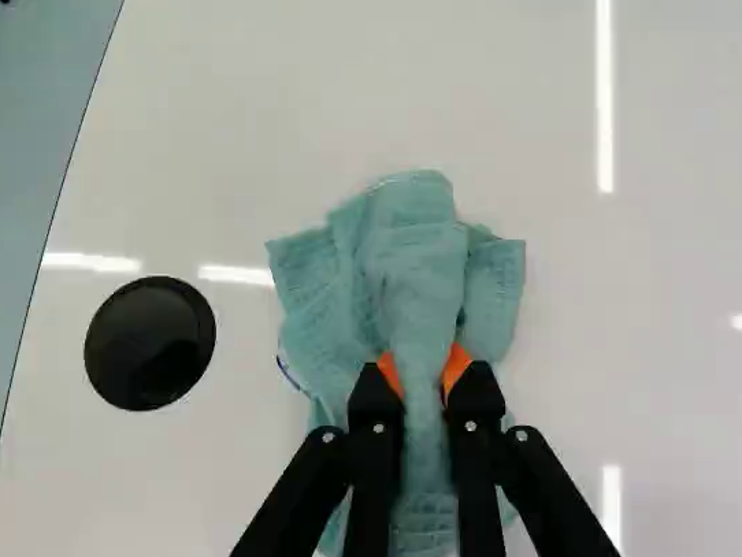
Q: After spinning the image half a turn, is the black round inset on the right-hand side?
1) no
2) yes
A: 2) yes
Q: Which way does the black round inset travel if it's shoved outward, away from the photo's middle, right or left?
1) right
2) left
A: 2) left
